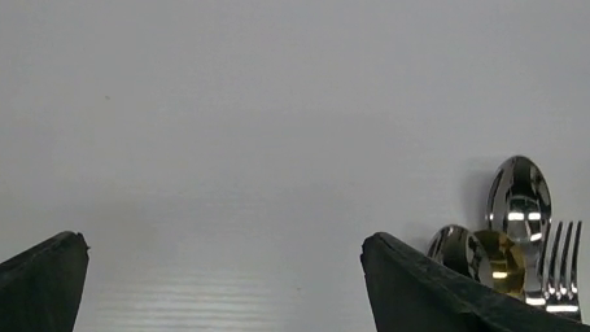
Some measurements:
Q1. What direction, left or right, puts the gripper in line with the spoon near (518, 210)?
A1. Looks like right.

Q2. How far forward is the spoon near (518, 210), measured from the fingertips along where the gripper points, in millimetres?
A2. Estimated 87 mm.

